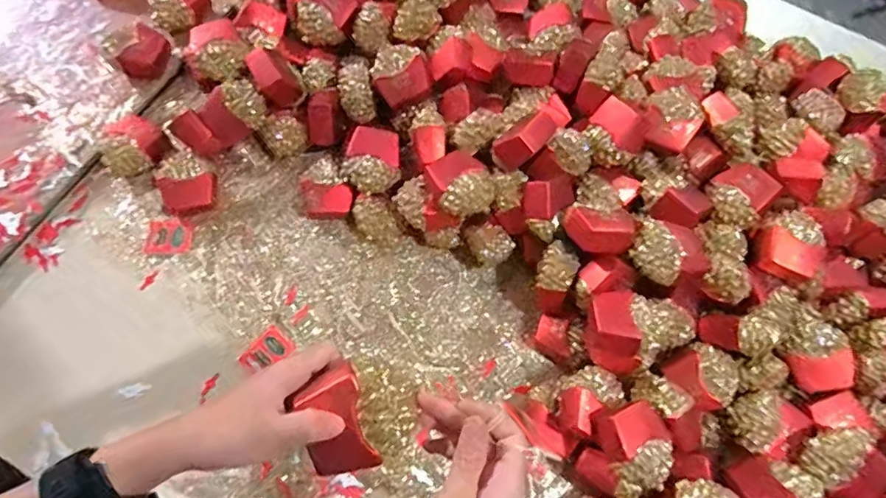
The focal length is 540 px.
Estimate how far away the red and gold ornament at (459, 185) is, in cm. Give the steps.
Edges: (453, 151), (486, 212)
Real span ≈ 8.3 cm
Span in pixels = √((486 - 453)² + (212 - 151)²) = 69 px
Depth = focal length · real span / span in pixels = 540 · 8.3 / 69 = 65.0 cm
